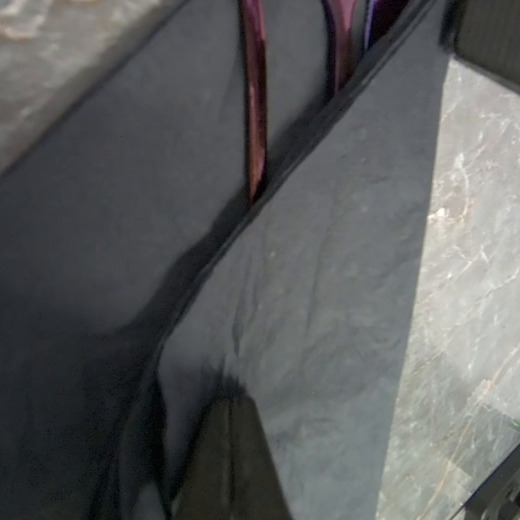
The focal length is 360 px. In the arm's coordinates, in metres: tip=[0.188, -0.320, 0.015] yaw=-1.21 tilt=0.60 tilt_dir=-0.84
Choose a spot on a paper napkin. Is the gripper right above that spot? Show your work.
Paper napkin: at (314, 290)
Where the gripper would land: (220, 425)
Gap right in the image ~ 0.028 m
Gap up in the image ~ 0.030 m
Image right, in the arm's axes = (cos(yaw), sin(yaw)) = (cos(-1.21), sin(-1.21)) = (0.353, -0.936)
Image up, in the arm's axes = (-sin(yaw), cos(yaw)) = (0.936, 0.353)
Move = gap right * image right + gap up * image up = 0.028 * (0.353, -0.936) + 0.030 * (0.936, 0.353) = (0.038, -0.016) m
Goal = tip + move = (0.188, -0.320) + (0.038, -0.016) = (0.226, -0.336) m
Distance to move = sqrt(0.038**2 + (-0.016)**2) = 0.041 m
Lined up (within 0.02 m)? 0.041 >= 0.02, so no
